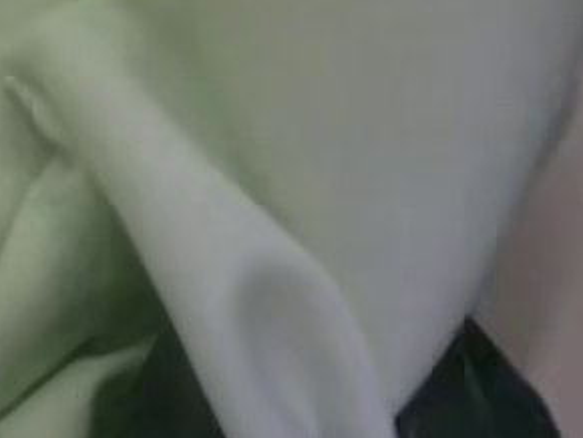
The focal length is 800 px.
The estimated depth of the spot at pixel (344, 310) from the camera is 0.07 m.
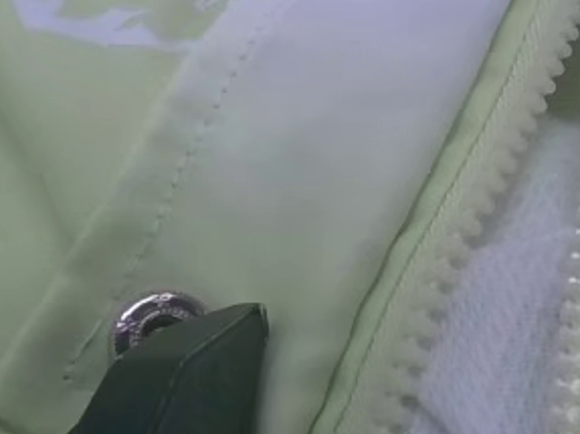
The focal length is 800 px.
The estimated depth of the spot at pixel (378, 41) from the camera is 0.11 m.
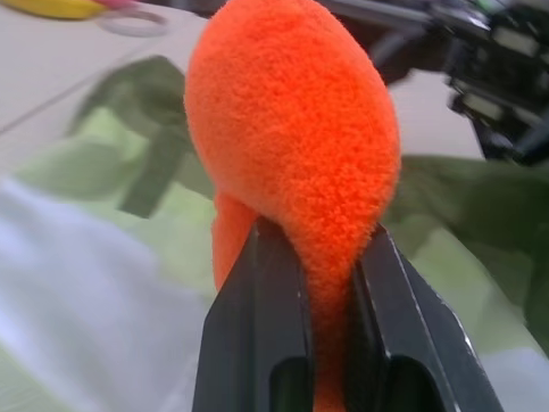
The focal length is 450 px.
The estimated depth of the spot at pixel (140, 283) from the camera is 0.21 m.
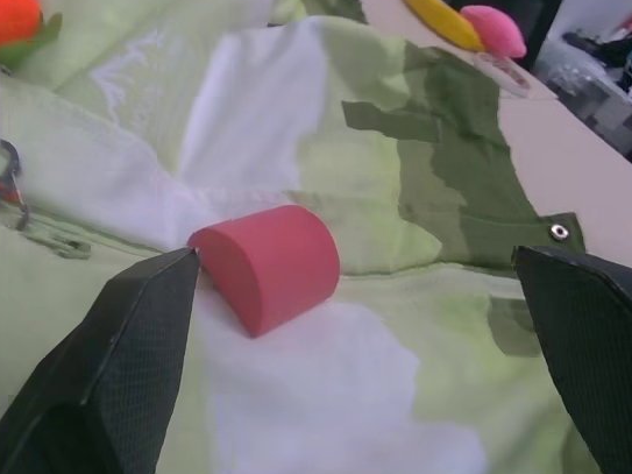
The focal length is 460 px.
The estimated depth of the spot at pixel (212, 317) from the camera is 0.15 m.
